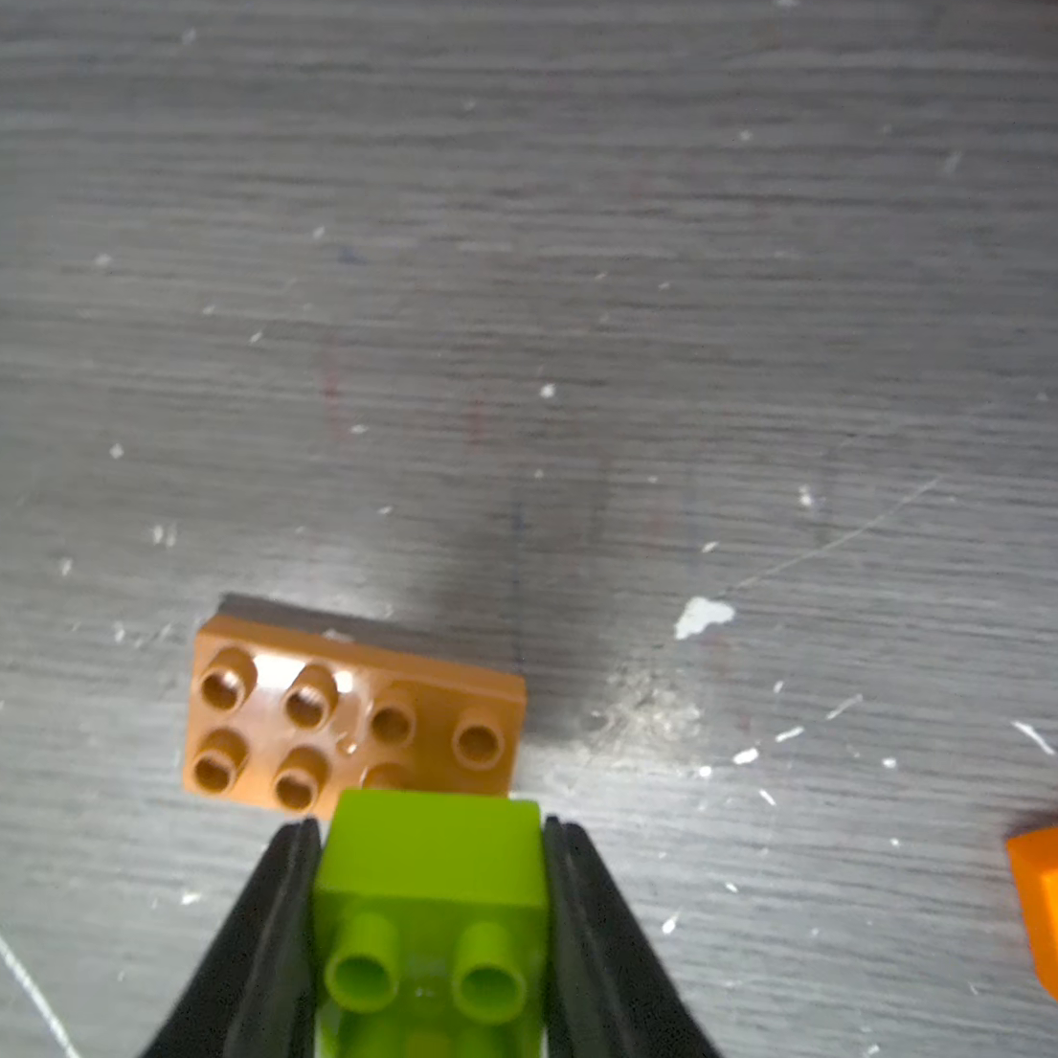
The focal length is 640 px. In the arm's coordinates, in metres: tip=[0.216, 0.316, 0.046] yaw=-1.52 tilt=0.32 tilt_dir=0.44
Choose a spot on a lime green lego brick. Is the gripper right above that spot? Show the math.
Lime green lego brick: pixel (430, 849)
Where the gripper would land: (456, 853)
Error right in the image: about -0.003 m
Error up in the image: about 0.007 m
Image right, in the arm's axes = (cos(yaw), sin(yaw)) = (cos(-1.52), sin(-1.52)) = (0.051, -0.999)
Image up, in the arm's axes = (-sin(yaw), cos(yaw)) = (0.999, 0.051)
Move = error right * image right + error up * image up = -0.003 * (0.051, -0.999) + 0.007 * (0.999, 0.051) = (0.007, 0.003) m
New position = tip + move = (0.216, 0.316) + (0.007, 0.003) = (0.223, 0.319) m
Length of the move = sqrt(0.007^2 + 0.003^2) = 0.008 m
Lined up (within 0.02 m)? 0.008 < 0.02, so yes
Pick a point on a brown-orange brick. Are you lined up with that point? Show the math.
Brown-orange brick: pixel (353, 715)
Where the gripper would land: (456, 853)
Error right in the image: about -0.022 m
Error up in the image: about 0.008 m
Image right, in the arm's axes = (cos(yaw), sin(yaw)) = (cos(-1.52), sin(-1.52)) = (0.051, -0.999)
Image up, in the arm's axes = (-sin(yaw), cos(yaw)) = (0.999, 0.051)
Move = error right * image right + error up * image up = -0.022 * (0.051, -0.999) + 0.008 * (0.999, 0.051) = (0.007, 0.022) m
New position = tip + move = (0.216, 0.316) + (0.007, 0.022) = (0.223, 0.338) m
Length of the move = sqrt(0.007^2 + 0.022^2) = 0.023 m
Lined up (within 0.02 m)? 0.023 >= 0.02, so no
